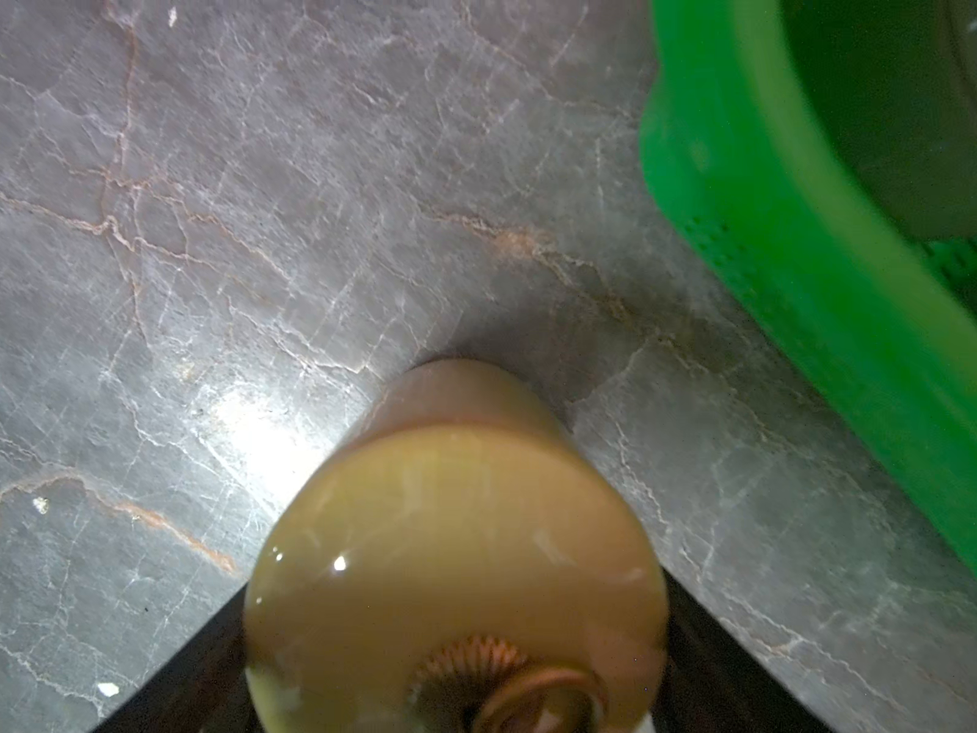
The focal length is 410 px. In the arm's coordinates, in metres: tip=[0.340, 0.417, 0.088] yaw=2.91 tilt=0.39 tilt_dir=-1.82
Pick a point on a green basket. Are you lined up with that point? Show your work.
Green basket: pixel (846, 291)
Where the gripper would land: (456, 594)
Error right in the picture ~ 0.057 m
Error up in the picture ~ 0.063 m
Picture right, in the arm's axes = (cos(yaw), sin(yaw)) = (cos(2.91), sin(2.91)) = (-0.973, 0.230)
Picture up, in the arm's axes = (-sin(yaw), cos(yaw)) = (-0.230, -0.973)
Move = error right * picture right + error up * picture up = 0.057 * (-0.973, 0.230) + 0.063 * (-0.230, -0.973) = (-0.070, -0.048) m
New position = tip + move = (0.340, 0.417) + (-0.070, -0.048) = (0.270, 0.369) m
Length of the move = sqrt((-0.070)**2 + (-0.048)**2) = 0.085 m
Lined up (within 0.02 m)? 0.085 >= 0.02, so no
